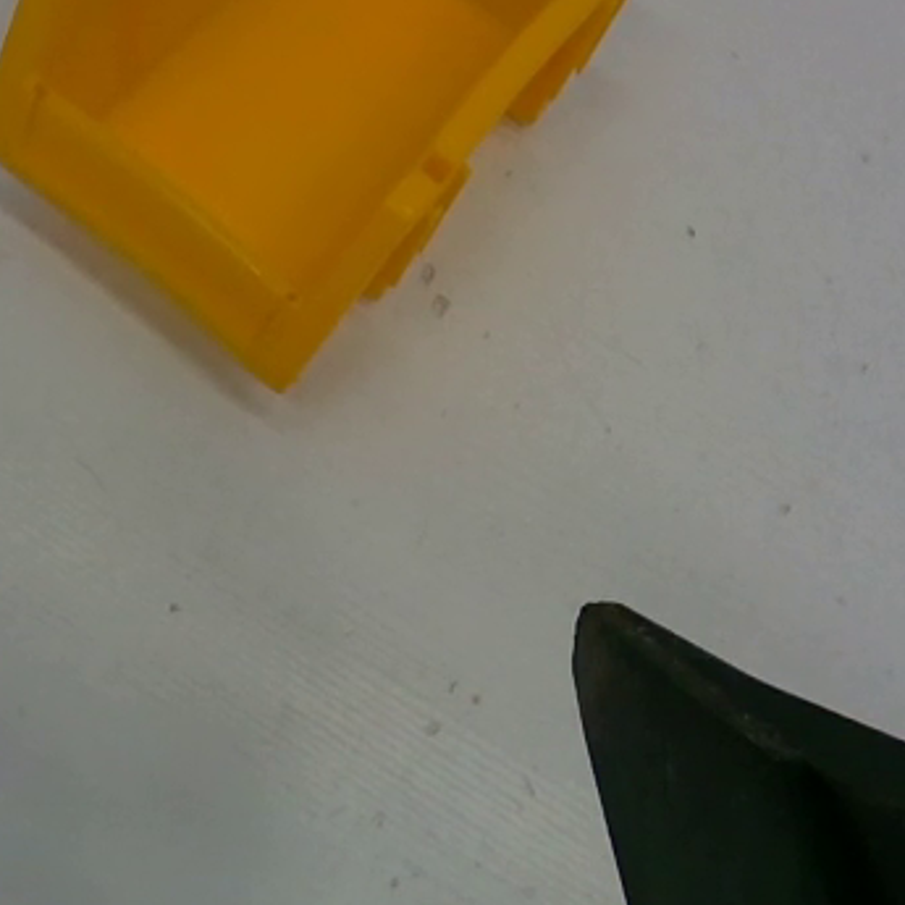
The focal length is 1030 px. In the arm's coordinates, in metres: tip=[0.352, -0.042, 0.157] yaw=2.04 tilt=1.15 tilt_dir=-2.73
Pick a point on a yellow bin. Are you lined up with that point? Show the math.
Yellow bin: at (258, 64)
Spot straight below the gripper: (205, 749)
Gap right in the image ≈ 0.009 m
Gap up in the image ≈ 0.226 m
Image right, in the arm's axes = (cos(yaw), sin(yaw)) = (cos(2.04), sin(2.04)) = (-0.452, 0.892)
Image up, in the arm's axes = (-sin(yaw), cos(yaw)) = (-0.892, -0.452)
Move = gap right * image right + gap up * image up = 0.009 * (-0.452, 0.892) + 0.226 * (-0.892, -0.452) = (-0.206, -0.094) m
New position = tip + move = (0.352, -0.042) + (-0.206, -0.094) = (0.146, -0.136) m
Length of the move = sqrt((-0.206)^2 + (-0.094)^2) = 0.226 m
Lined up (within 0.02 m)? 0.226 >= 0.02, so no
